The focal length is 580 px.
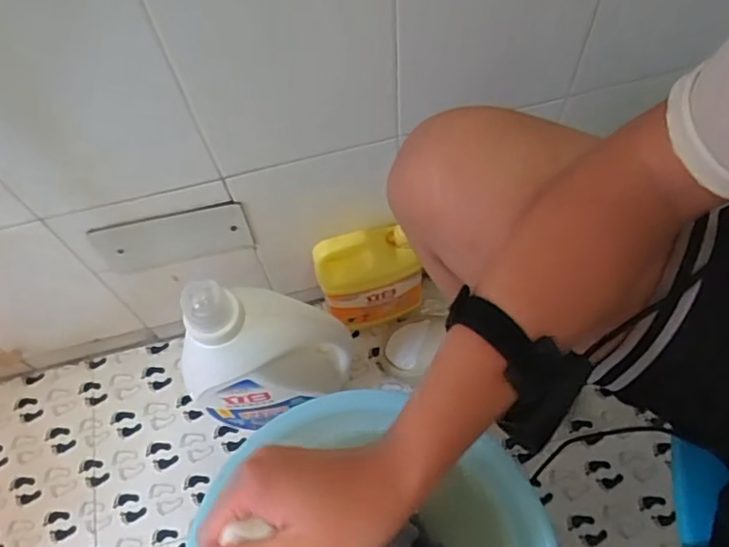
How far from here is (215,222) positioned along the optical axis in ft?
2.348

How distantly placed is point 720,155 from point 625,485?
24.57 inches

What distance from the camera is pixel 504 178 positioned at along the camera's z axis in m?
0.419

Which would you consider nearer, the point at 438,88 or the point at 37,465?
the point at 438,88

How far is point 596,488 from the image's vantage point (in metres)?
0.790

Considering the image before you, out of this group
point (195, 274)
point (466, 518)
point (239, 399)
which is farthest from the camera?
point (195, 274)

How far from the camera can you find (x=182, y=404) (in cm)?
89.1

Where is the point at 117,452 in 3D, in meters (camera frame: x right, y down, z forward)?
(-0.368, 0.267, 0.867)

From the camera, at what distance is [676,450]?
1.871ft

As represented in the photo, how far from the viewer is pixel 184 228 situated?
709 mm

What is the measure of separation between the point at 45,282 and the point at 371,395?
444 millimetres

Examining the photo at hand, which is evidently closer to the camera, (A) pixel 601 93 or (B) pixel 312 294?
(A) pixel 601 93

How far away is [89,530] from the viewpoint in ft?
2.683

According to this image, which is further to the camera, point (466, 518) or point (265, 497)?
point (466, 518)

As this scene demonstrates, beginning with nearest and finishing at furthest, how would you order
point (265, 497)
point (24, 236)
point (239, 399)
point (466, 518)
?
point (265, 497)
point (466, 518)
point (24, 236)
point (239, 399)

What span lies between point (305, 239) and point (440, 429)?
20.53 inches

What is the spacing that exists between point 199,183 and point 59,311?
317 millimetres

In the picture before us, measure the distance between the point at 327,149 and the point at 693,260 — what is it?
39.5 centimetres

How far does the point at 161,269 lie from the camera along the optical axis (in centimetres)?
77.4

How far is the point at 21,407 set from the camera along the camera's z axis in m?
0.910

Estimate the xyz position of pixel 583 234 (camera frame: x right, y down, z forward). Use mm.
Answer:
(136, -24, 360)

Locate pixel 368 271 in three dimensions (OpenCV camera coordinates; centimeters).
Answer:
(0.5, -0.3, 78.0)

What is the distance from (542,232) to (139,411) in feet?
2.432
